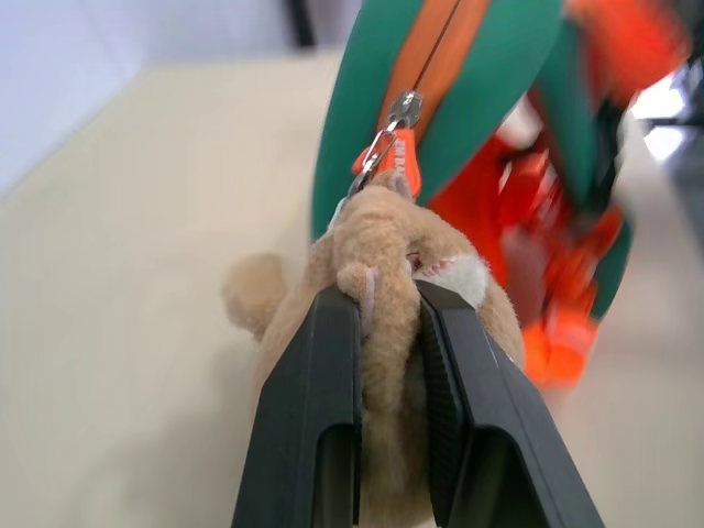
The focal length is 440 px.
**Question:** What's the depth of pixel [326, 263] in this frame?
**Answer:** It's about 0.099 meters away.

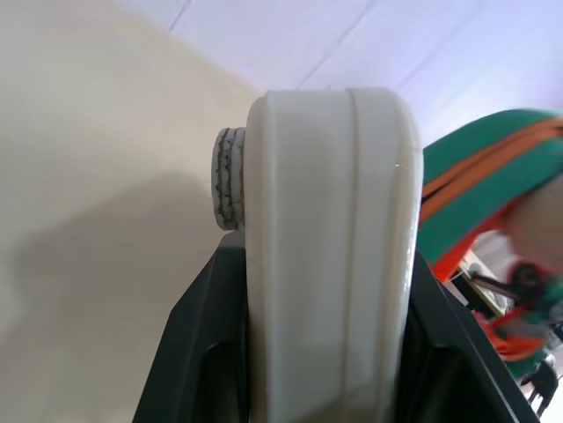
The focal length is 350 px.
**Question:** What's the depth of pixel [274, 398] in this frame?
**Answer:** It's about 0.060 meters away.

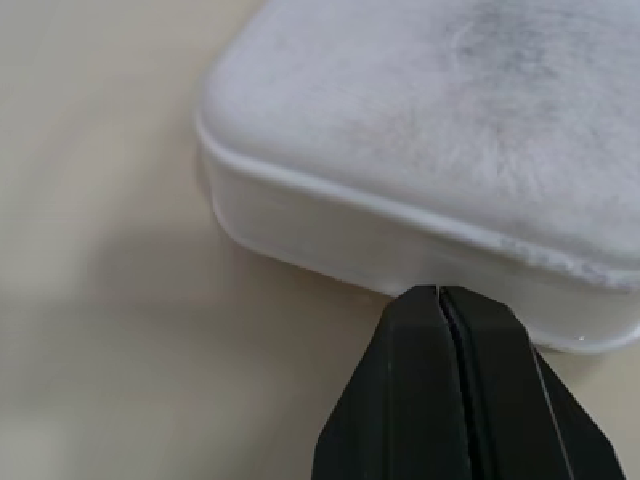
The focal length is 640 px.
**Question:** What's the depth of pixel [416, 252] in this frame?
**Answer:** It's about 0.091 meters away.

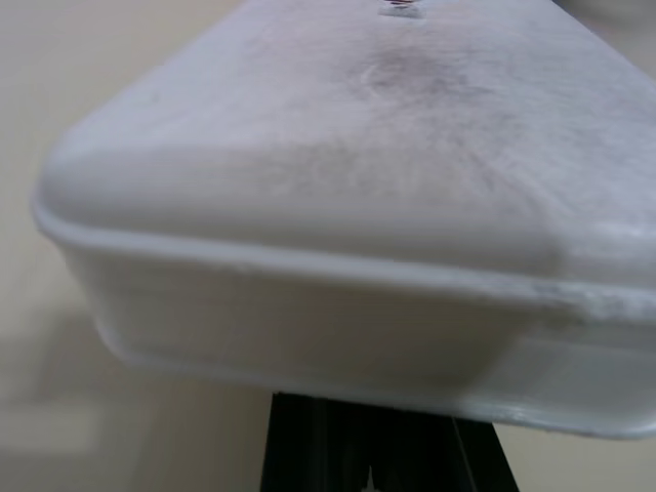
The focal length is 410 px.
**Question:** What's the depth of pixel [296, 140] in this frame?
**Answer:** It's about 0.064 meters away.

